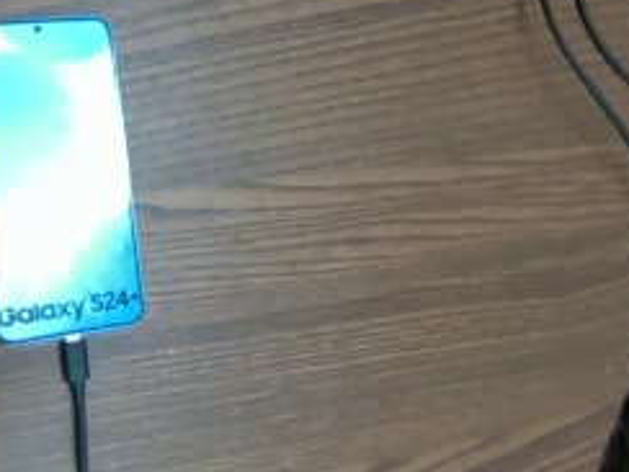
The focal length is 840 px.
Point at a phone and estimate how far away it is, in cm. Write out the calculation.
Pixel: (39, 63)
Opposite edges: (35, 20), (69, 333)
Size in the image = √((69 − 35)² + (333 − 20)²) = 315 px
Actual size ≈ 15.5 cm
Depth = focal length × actual size ÷ size in the image = 840 × 15.5 ÷ 315 = 41.3 cm
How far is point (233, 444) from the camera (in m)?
0.440
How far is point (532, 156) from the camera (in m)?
0.521
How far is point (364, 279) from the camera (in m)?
0.475
